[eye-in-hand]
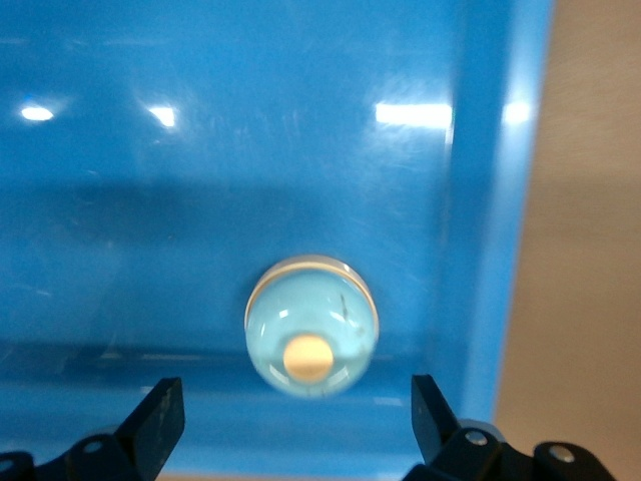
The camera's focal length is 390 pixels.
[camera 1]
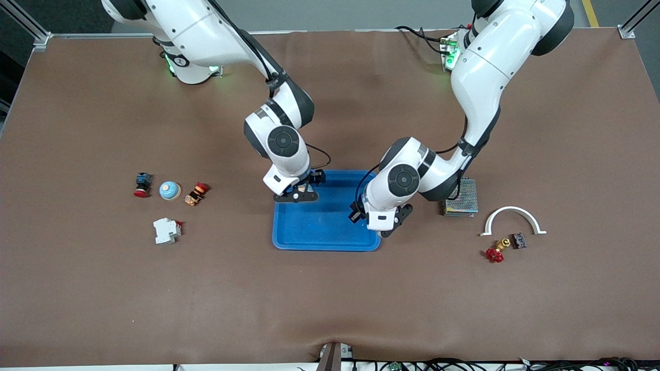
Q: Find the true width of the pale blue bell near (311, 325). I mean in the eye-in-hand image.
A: ~6.2 cm
